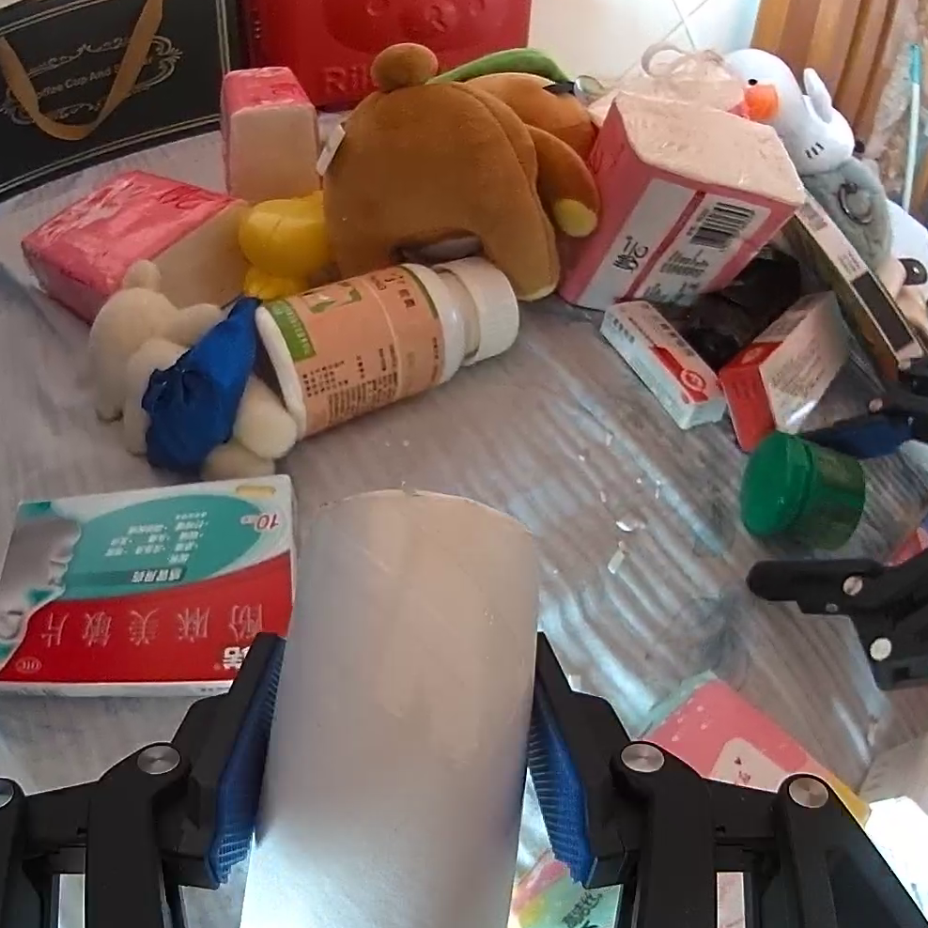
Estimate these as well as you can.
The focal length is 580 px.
An arrow in the image starts at the green jar and ends at the brown plush bear. Ignoring vertical movement, which way does it point, right or left? Left
Pulling the green jar toward the side edge of the photo it's farthest from: right or left? Left
Along the image's horizontal, which way should someone push the tan pill bottle located at (x=386, y=344) to move it toward the white plush, right or left? Left
Passing an item from the spot of the brown plush bear to the spot of the white plush, which image direction does it move: left or right? Left
The red-and-green medicine box located at (x=142, y=588) lands on which side, right or left, if the image is flipped side-to-side? Right
